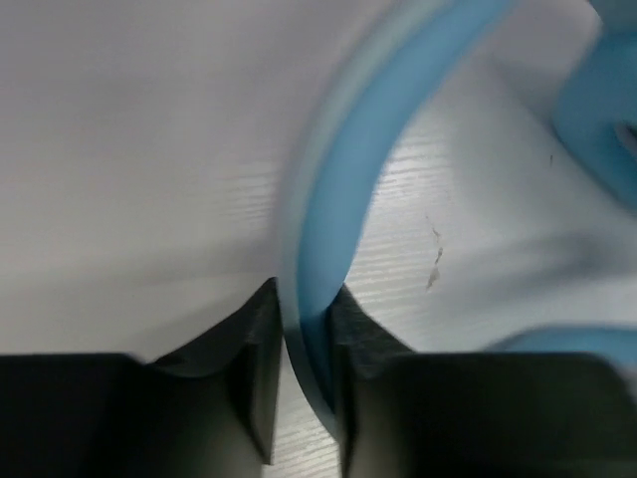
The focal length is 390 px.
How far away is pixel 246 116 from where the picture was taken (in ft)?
0.511

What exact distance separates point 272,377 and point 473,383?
0.106 meters

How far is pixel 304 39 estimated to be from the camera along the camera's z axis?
160 mm

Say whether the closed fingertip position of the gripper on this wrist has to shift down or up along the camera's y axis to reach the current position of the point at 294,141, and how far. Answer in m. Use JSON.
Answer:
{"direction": "up", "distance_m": 0.058}

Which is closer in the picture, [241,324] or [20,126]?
[241,324]

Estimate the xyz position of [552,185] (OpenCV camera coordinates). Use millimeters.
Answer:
(110, -28, 183)

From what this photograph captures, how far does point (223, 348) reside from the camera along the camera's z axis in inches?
3.24

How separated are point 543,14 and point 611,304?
0.143 m

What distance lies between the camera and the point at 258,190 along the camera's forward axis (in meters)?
0.157

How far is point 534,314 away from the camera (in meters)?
0.180

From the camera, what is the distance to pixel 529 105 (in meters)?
0.180

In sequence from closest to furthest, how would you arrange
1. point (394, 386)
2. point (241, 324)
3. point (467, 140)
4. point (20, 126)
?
point (394, 386), point (241, 324), point (20, 126), point (467, 140)

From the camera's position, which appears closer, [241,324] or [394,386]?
[394,386]

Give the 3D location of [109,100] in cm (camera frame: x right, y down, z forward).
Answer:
(-8.0, -5.5, 14.6)

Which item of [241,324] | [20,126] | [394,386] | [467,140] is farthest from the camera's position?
[467,140]

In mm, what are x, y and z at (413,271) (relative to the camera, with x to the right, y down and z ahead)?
(40, 12, 169)

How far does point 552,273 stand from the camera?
18.2 cm

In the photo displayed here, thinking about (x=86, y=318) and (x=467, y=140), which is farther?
(x=467, y=140)

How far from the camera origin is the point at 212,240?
6.03 inches

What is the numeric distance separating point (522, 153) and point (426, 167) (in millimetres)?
49

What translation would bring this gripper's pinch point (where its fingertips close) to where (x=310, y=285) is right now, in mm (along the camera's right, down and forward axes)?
(2, -3, -21)

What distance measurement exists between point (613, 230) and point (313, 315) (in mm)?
163

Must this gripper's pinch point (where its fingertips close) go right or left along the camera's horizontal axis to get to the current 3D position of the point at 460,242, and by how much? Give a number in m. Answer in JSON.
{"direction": "right", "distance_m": 0.068}

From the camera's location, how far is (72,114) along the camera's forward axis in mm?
144

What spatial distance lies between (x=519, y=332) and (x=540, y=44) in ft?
0.445

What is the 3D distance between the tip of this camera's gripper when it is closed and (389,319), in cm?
4.2

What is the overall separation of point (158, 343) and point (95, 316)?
0.083 feet
